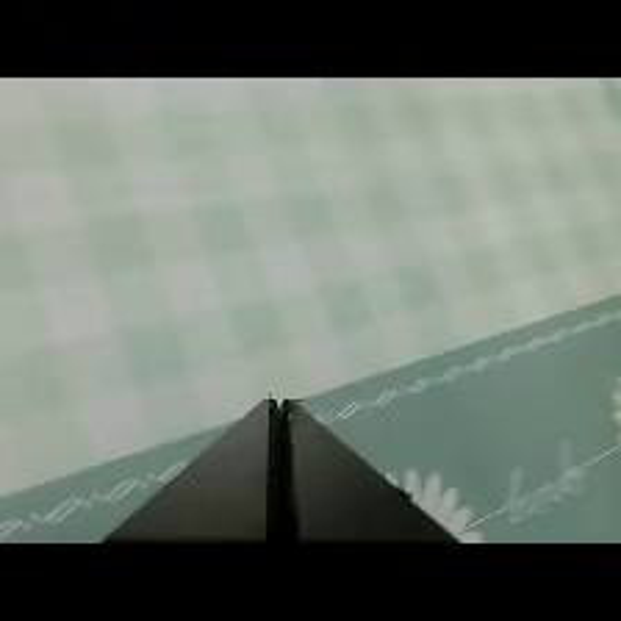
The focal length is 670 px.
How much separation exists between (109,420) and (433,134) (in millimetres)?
392

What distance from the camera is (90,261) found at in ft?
1.422

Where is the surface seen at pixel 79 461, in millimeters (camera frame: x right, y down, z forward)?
(-126, 84, 397)

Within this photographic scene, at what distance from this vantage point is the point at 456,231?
1.959ft

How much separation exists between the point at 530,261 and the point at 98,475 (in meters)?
0.443

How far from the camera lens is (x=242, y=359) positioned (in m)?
0.468

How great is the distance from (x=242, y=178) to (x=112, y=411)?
0.668 feet

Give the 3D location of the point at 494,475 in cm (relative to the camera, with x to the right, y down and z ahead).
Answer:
(16.9, 12.7, 54.7)

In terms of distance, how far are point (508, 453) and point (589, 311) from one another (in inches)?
7.52

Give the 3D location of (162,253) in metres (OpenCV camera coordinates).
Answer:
(-0.088, -0.047, 0.459)

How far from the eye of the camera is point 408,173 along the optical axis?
587 mm

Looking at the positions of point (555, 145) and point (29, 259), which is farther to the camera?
point (555, 145)

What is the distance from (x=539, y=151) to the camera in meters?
0.682

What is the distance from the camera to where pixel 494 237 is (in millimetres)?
619

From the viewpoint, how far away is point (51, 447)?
39.2 cm

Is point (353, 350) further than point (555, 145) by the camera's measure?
No

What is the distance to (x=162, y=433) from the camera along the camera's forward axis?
1.397 feet

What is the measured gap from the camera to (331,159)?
55.0 cm

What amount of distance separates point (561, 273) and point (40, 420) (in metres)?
0.499

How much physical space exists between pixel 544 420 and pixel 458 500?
0.420 feet
